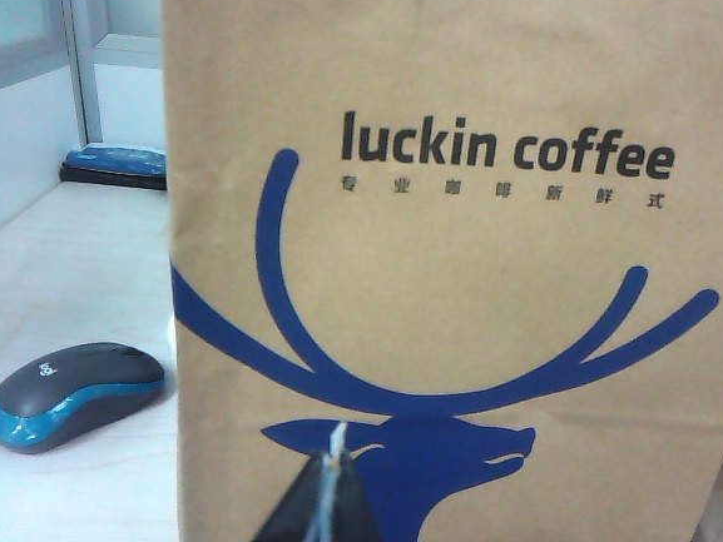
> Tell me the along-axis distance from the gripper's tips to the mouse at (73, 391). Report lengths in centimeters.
Approx. 17.1 centimeters
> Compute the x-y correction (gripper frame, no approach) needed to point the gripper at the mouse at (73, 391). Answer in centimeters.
Left 16.7 centimeters, down 14.6 centimeters
